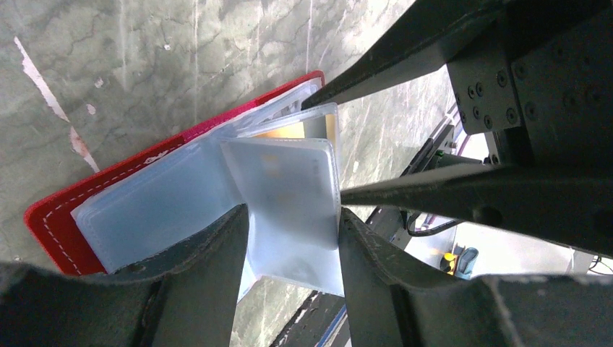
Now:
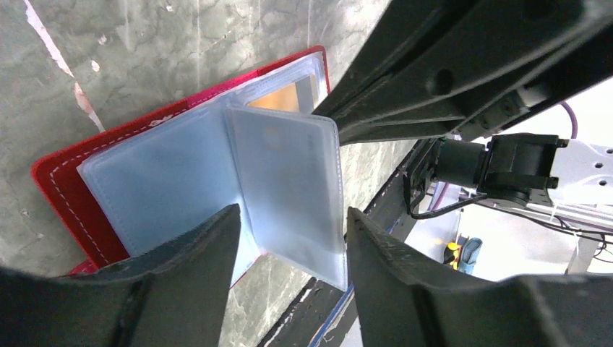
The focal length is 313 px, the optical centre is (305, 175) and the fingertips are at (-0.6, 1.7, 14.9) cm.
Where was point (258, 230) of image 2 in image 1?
[255, 257]
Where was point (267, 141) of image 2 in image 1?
[265, 169]
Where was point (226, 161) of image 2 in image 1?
[224, 194]
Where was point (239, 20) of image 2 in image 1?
[237, 53]
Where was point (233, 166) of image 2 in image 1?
[231, 198]
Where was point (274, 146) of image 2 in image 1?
[272, 174]
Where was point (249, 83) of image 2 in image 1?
[246, 114]
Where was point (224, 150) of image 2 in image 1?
[222, 183]
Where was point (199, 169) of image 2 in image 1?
[195, 204]
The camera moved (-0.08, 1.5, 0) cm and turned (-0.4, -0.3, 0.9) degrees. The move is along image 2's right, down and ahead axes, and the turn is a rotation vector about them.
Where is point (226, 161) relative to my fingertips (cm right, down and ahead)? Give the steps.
Same point in image 1: (224, 194)
Lens distortion: small
With the camera's turn undone = (224, 194) rotated by (0.4, 0.3, -0.9) degrees = (226, 193)
Parallax in y = 193 - 161 = 32 px
Pixels from centre = 193 - 175 = 18 px
Depth = (focal length · move down - pixels from centre · move ahead) / parallax = (313 · 1.5 - 18 · 0) / 32 = (469.5 - 0) / 32 = 469.5 / 32 = 14.7 cm
Right of the camera = (x - centre x) · depth / focal length = (226 - 305) · 14.7 / 313 = -3.7 cm
Down from the camera = (y - centre y) · depth / focal length = (161 - 175) · 14.7 / 313 = -0.7 cm
From the fingertips = (right, down, depth) - fingertips = (-3.7, -0.7, 14.7) - (-0.6, 1.7, 14.9) = (-3.1, -2.4, -0.2) cm
If I closed now, would that point be between the fingertips? no
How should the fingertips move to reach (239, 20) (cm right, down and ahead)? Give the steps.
Same point in image 1: (237, 53)
Lens distortion: small
With the camera's turn undone = (237, 53) rotated by (0.4, 0.3, -0.9) degrees = (237, 52)
Parallax in y = 52 - 20 = 32 px
Pixels from centre = 52 - 175 = -123 px
Depth = (focal length · move down - pixels from centre · move ahead) / parallax = (313 · 1.5 - (-123) · 0) / 32 = (469.5 - 0) / 32 = 469.5 / 32 = 14.7 cm
Right of the camera = (x - centre x) · depth / focal length = (239 - 305) · 14.7 / 313 = -3.1 cm
Down from the camera = (y - centre y) · depth / focal length = (20 - 175) · 14.7 / 313 = -7.3 cm
From the fingertips = (right, down, depth) - fingertips = (-3.1, -7.3, 14.7) - (-0.6, 1.7, 14.9) = (-2.5, -9.0, -0.2) cm
If I closed now, would that point be between the fingertips? no
